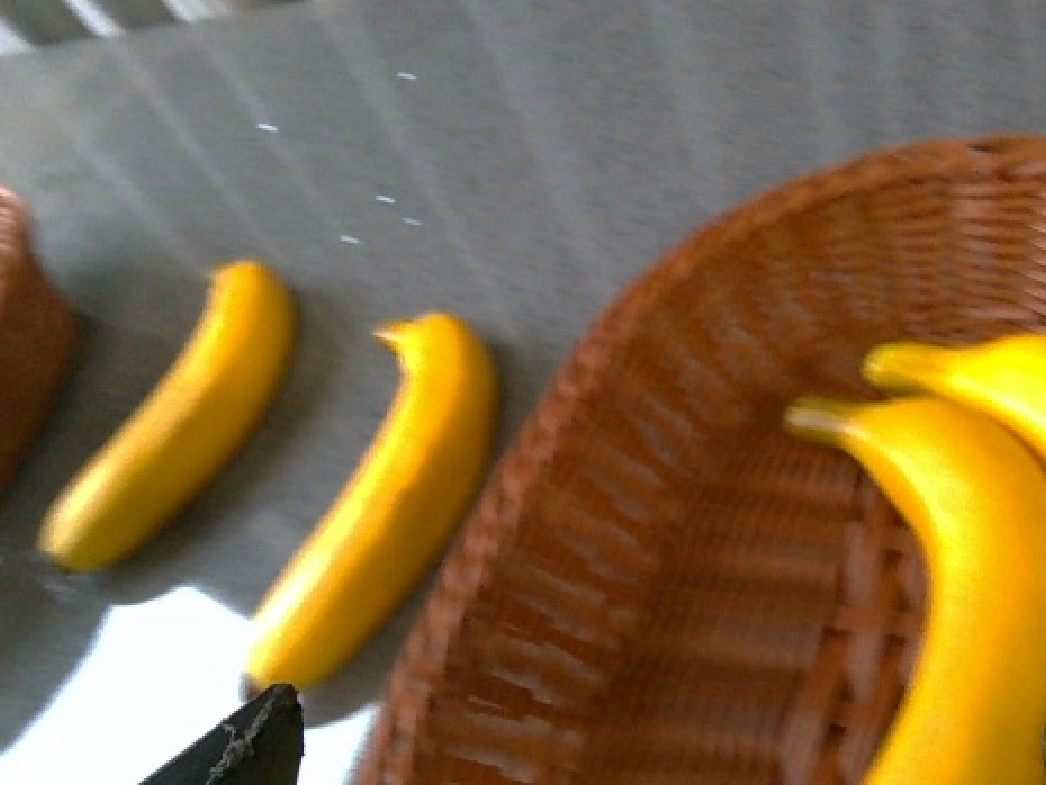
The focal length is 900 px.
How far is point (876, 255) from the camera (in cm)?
30.7
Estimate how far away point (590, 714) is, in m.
0.28
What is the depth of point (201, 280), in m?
0.53
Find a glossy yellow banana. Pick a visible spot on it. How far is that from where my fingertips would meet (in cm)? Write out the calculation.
Where the fingertips would meet: pixel (671, 715), depth: about 10.0 cm
Glossy yellow banana: pixel (408, 493), depth: about 33.7 cm
Ahead = object depth - fingertip depth = 33.7 - 10.0 = 23.7 cm
Right of the fingertips: about -8.0 cm
Down from the fingertips: about -3.0 cm
Straight-line distance = sqrt(ahead^2 + right^2 + down^2) = sqrt(23.7^2 + (-8.0)^2 + (-3.0)^2) = 25.2 cm
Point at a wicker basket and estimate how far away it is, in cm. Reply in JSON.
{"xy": [648, 682], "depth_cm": 28.8}
